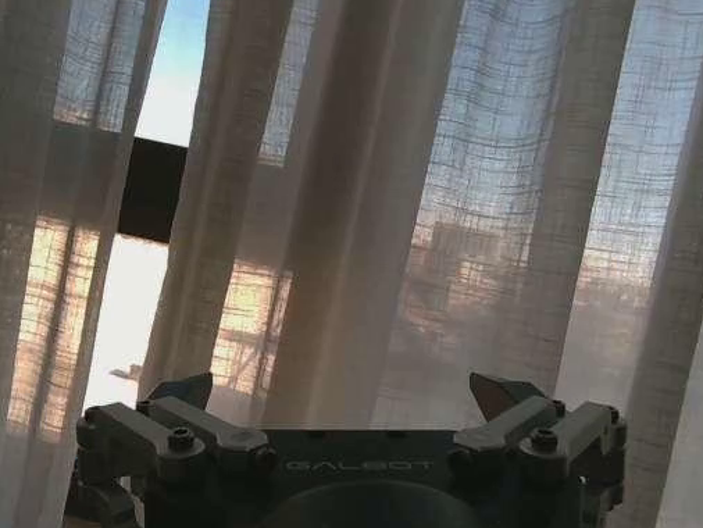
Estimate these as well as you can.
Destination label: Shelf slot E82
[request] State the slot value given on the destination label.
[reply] The slot value is E82.
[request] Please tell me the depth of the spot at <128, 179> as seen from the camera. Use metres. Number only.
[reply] 3.70
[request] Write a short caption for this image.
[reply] Robot gripper facing sheer curtains
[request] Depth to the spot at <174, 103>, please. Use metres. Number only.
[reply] 3.71
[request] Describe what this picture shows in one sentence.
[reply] A dark robotic gripper is in front of sheer, light-coloured curtains, with daylight coming through from a window behind them.
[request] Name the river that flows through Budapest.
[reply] The Danube flows through Budapest.
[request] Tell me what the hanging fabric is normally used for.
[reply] Covering a window and softening daylight
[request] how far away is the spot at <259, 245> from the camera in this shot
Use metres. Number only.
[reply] 3.44
